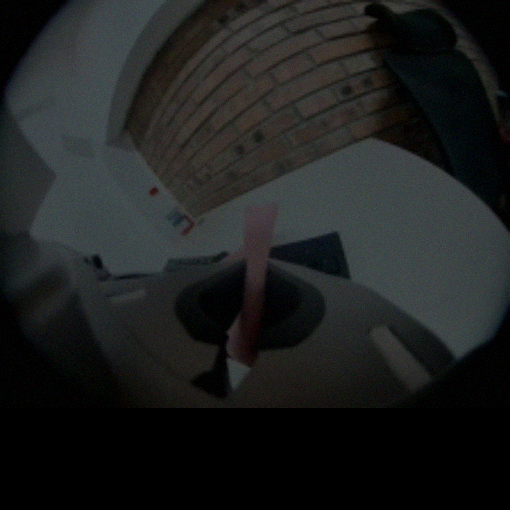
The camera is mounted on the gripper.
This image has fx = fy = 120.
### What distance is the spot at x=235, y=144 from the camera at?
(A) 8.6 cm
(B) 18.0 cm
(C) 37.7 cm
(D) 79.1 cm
C

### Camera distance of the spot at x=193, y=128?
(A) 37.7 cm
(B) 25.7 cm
A

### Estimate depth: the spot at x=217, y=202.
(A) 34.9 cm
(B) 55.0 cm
B

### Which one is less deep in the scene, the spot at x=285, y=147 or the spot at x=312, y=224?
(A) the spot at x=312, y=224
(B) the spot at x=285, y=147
A

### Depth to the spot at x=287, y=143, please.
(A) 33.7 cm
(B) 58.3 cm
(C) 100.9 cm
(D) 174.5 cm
A

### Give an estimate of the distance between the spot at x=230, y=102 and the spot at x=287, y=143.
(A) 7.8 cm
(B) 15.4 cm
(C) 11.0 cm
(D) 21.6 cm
D

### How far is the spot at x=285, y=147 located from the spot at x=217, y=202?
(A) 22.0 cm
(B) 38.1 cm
B

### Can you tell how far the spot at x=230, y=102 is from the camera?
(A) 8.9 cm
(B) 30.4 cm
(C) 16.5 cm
B

